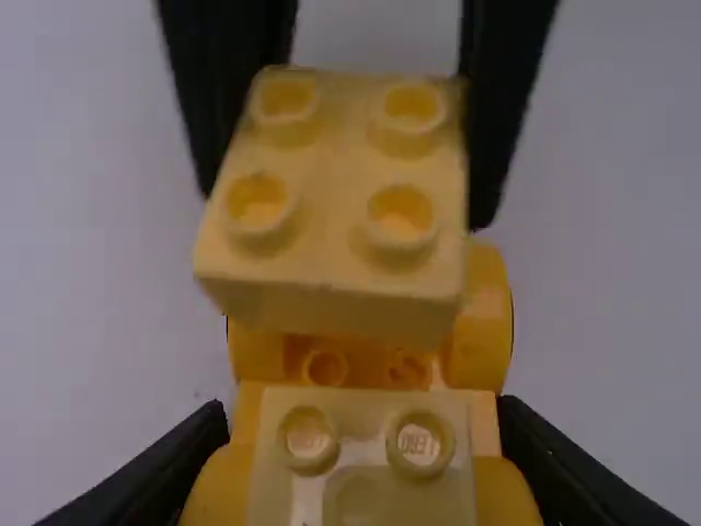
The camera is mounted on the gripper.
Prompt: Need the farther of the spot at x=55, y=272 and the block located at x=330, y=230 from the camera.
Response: spot at x=55, y=272

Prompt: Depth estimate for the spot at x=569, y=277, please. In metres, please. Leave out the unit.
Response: 0.123

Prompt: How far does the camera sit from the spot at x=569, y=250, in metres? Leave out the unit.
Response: 0.128

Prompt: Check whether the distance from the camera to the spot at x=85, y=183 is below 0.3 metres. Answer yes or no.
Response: Yes

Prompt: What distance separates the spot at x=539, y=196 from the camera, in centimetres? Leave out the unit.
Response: 13.8

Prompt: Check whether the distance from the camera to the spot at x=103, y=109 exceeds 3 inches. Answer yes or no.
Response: Yes

